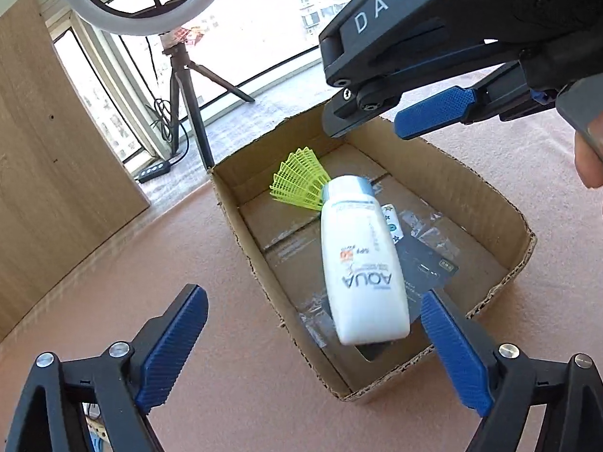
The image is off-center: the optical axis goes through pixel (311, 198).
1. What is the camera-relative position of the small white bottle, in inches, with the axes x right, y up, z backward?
(1.0, -1.4, -5.9)
